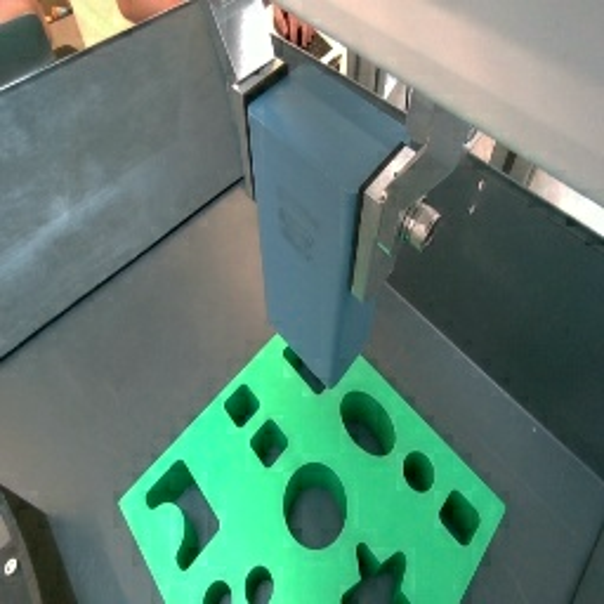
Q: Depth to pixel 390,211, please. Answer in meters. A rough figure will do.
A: It's about 0.11 m away.
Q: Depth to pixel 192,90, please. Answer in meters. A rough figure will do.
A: It's about 0.56 m away.
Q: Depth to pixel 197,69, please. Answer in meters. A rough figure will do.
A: It's about 0.56 m away.
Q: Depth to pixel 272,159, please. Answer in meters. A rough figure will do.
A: It's about 0.13 m away.
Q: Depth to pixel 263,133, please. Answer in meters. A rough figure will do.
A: It's about 0.13 m away.
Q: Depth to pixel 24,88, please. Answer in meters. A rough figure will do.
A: It's about 0.44 m away.
